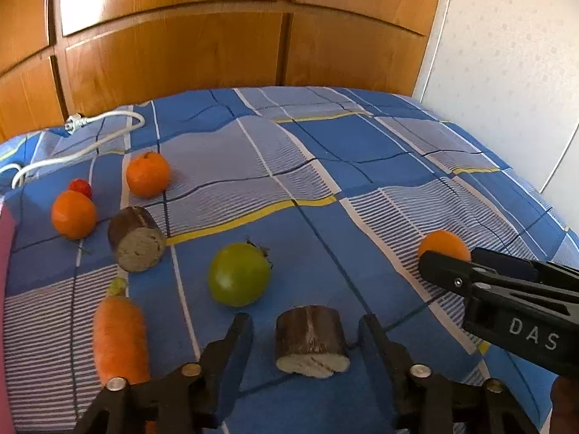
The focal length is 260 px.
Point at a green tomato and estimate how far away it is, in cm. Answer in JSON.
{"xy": [238, 275], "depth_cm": 12.0}
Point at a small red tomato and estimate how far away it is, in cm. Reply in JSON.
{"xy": [82, 186], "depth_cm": 15.2}
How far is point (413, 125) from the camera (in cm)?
35.7
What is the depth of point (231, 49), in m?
0.322
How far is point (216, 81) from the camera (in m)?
0.352
